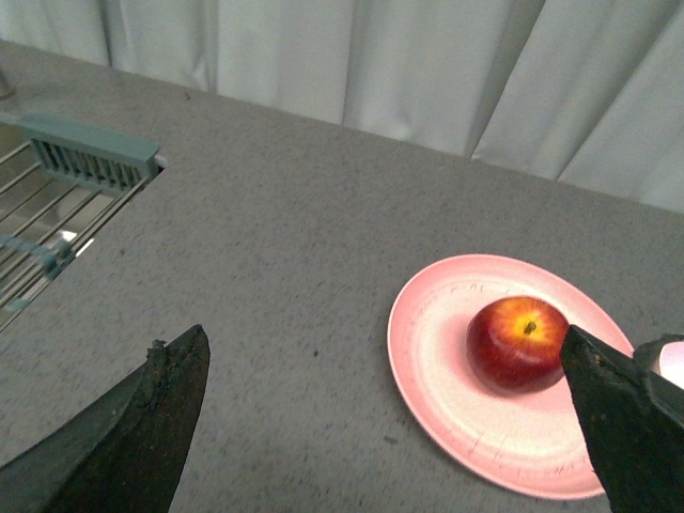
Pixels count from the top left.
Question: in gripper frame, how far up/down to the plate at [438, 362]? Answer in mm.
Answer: down 198

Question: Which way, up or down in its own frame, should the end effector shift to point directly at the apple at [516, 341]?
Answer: down

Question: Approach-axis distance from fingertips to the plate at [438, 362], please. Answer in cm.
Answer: 20

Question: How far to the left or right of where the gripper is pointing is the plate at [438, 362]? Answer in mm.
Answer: right 76

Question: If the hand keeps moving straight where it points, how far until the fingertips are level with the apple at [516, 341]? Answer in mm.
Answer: 169

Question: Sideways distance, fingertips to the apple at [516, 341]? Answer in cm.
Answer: right 12

